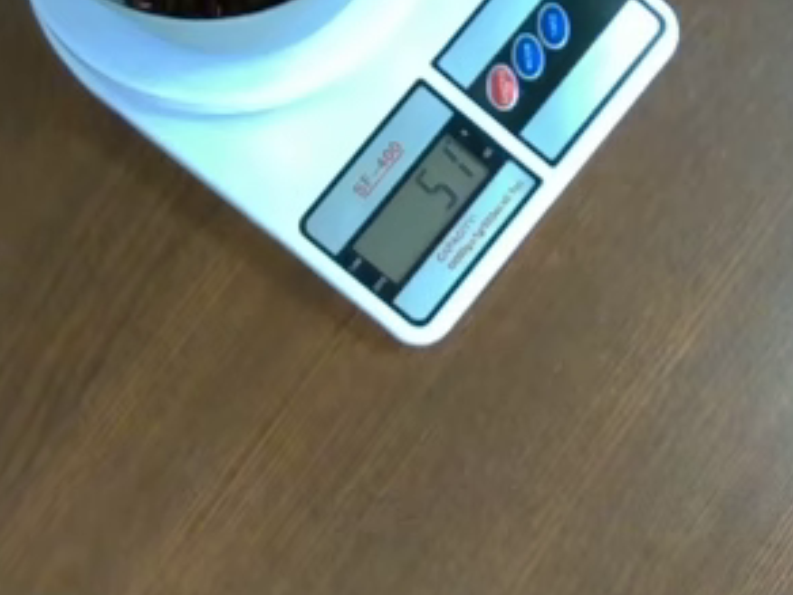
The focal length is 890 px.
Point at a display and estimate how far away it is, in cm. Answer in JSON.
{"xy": [441, 188], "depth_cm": 30.4}
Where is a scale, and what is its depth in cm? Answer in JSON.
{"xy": [395, 129], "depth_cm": 30.3}
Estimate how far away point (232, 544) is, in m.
0.31
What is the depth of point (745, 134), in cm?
32.5
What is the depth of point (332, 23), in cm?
28.8
